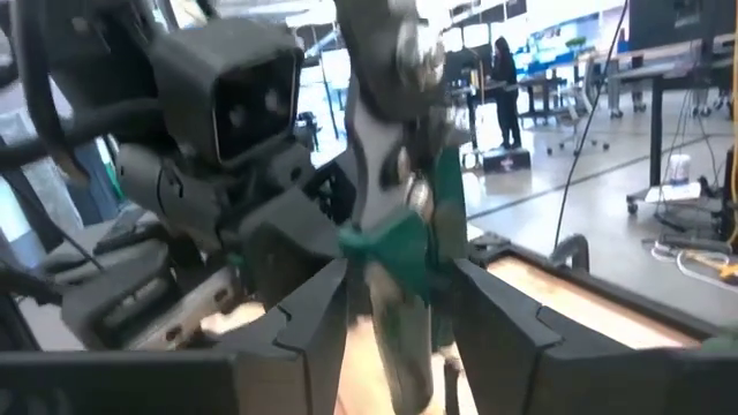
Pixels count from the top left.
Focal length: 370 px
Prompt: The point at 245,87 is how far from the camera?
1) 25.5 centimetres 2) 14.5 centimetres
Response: 2

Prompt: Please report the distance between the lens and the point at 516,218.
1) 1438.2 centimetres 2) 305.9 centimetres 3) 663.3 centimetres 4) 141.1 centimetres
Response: 2

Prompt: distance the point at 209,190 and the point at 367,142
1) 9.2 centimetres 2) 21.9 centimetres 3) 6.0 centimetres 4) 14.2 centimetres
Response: 1

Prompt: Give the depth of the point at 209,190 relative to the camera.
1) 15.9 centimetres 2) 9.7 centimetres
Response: 1

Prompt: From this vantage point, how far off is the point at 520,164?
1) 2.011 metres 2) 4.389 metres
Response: 2

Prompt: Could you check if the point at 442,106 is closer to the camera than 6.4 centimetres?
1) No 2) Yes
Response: 1

